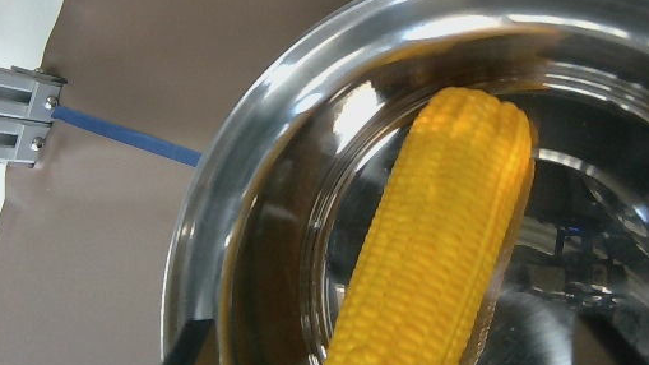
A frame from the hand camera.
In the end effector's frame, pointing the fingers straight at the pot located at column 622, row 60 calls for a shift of 8.3 centimeters to the right and 7.3 centimeters up.
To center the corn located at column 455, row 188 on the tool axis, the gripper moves 3.0 centimeters to the right and 2.4 centimeters up.
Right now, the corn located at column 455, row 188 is 7.9 centimeters from the gripper tips.
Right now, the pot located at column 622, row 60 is 12.1 centimeters from the gripper tips.
